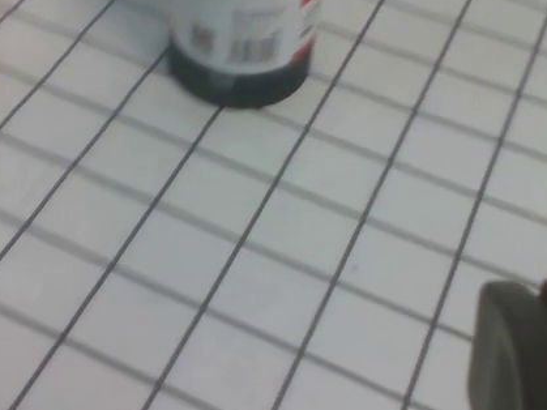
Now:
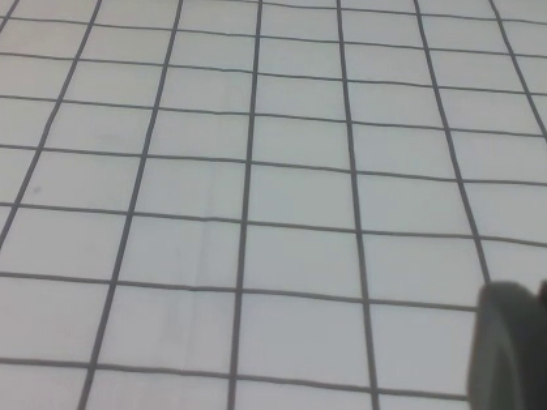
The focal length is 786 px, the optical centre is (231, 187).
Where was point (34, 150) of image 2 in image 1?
[357, 217]
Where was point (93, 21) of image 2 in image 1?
[439, 64]
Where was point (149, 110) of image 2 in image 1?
[473, 196]
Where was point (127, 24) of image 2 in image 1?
[472, 75]
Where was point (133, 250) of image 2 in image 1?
[430, 362]
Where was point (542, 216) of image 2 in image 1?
out of view
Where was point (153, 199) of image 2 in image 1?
[457, 308]
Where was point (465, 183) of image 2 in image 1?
out of view
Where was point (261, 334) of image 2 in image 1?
out of view
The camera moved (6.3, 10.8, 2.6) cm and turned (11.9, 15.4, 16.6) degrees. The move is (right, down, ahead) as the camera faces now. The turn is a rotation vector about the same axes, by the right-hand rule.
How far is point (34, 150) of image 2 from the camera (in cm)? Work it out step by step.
In image 1: (357, 217)
Lens distortion: small
Corrected for the turn = (357, 217) rotated by (-11.9, -15.4, -16.6) degrees = (175, 374)
Disparity in y = 374 - 150 = 224 px
Pixels from centre = 374 - 187 = 187 px
Depth = (focal length * move down - pixels from centre * move ahead) / disparity = (786 * 10.8 - 187 * 2.6) / 224 = (8488.8 - 486.2) / 224 = 8002.6 / 224 = 35.7 cm
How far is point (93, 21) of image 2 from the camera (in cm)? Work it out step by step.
In image 1: (439, 64)
Lens distortion: small
Corrected for the turn = (439, 64) rotated by (-11.9, -15.4, -16.6) degrees = (205, 206)
Disparity in y = 206 - 21 = 185 px
Pixels from centre = 206 - 187 = 19 px
Depth = (focal length * move down - pixels from centre * move ahead) / disparity = (786 * 10.8 - 19 * 2.6) / 185 = (8488.8 - 49.4) / 185 = 8439.4 / 185 = 45.6 cm
